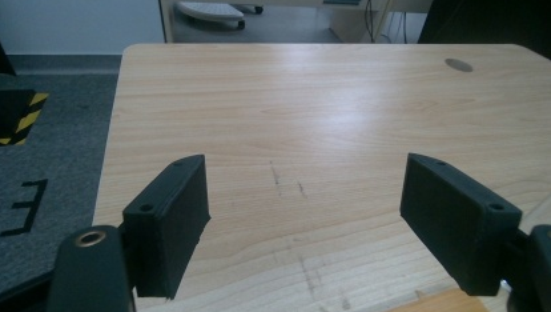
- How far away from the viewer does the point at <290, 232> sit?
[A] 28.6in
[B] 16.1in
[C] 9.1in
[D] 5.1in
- C
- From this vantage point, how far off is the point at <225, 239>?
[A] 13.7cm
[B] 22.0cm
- B
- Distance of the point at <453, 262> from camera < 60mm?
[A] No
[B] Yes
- A
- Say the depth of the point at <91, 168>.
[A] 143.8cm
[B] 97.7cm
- B
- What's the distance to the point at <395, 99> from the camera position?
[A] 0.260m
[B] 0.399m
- B
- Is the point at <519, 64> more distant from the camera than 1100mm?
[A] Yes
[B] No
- B
